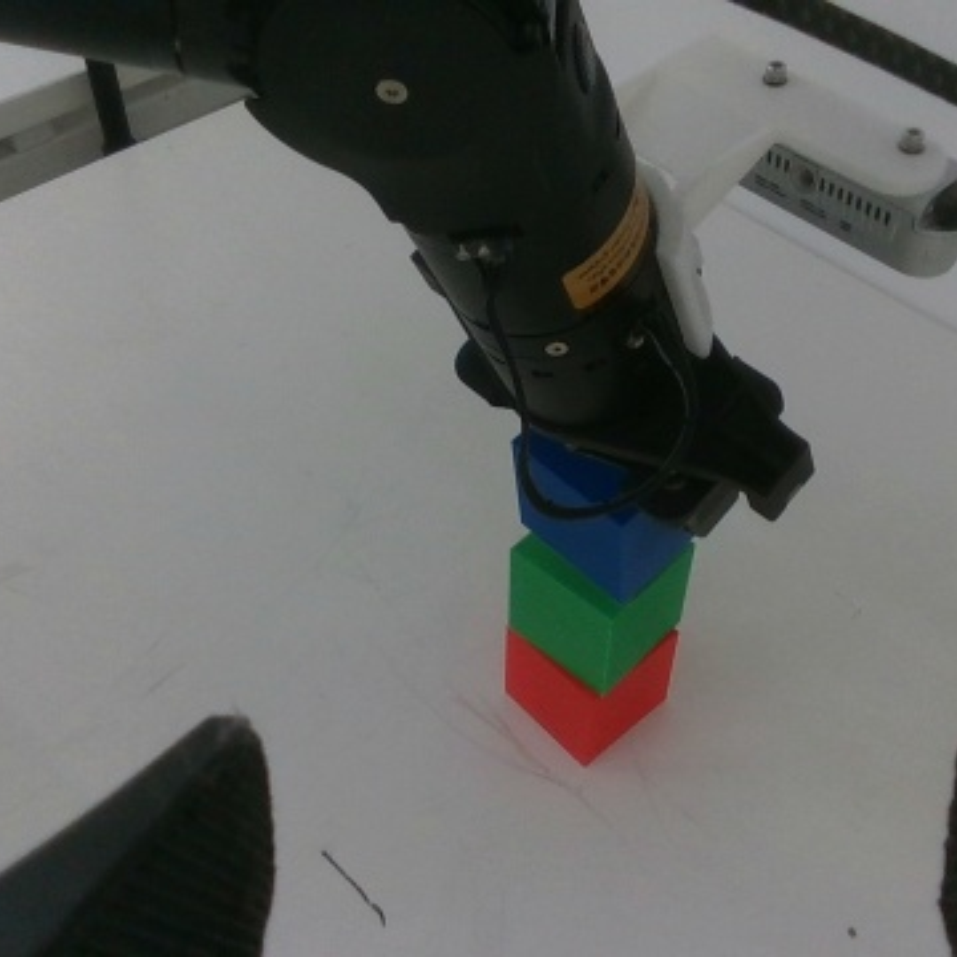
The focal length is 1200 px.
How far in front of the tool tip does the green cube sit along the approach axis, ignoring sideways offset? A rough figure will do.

About 29 cm.

